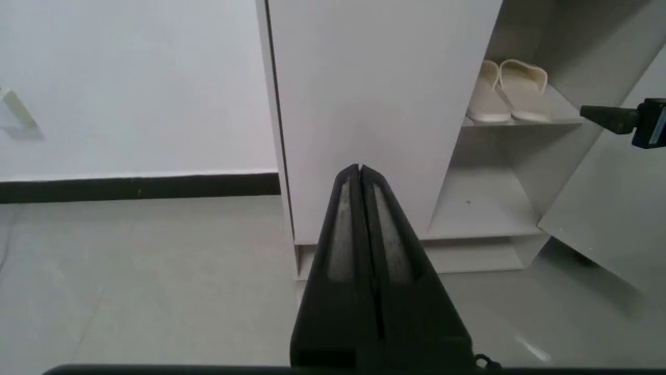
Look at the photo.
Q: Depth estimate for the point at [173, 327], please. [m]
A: 0.629
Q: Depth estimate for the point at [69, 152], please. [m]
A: 0.730
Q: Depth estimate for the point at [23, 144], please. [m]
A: 0.710
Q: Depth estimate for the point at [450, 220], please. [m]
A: 0.636
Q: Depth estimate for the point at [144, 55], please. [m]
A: 0.605
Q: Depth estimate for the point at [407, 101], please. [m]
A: 0.403
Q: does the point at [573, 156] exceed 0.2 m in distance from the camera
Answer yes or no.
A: Yes
